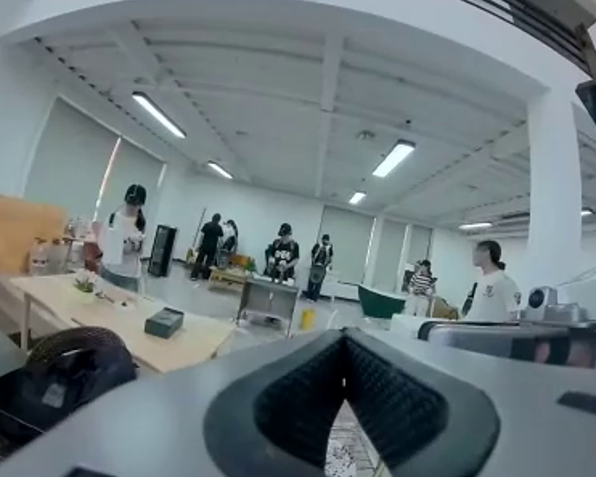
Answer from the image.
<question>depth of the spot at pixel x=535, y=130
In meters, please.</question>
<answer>1.00</answer>
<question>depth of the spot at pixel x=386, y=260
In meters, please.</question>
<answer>5.00</answer>
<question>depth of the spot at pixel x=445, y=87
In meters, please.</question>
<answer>1.49</answer>
